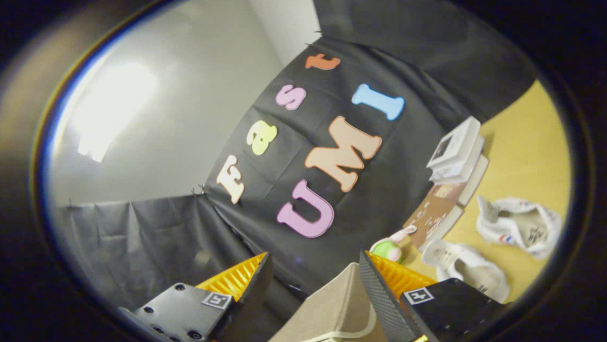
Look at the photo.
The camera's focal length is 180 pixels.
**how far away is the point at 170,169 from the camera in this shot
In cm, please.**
About 130.7 cm.

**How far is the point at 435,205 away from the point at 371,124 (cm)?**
About 63.5 cm.

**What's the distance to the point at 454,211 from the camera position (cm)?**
About 32.0 cm.

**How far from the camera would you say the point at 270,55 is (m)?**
About 1.496 m.

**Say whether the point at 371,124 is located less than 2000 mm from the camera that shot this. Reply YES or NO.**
YES.

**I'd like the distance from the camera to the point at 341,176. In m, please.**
About 0.949 m.

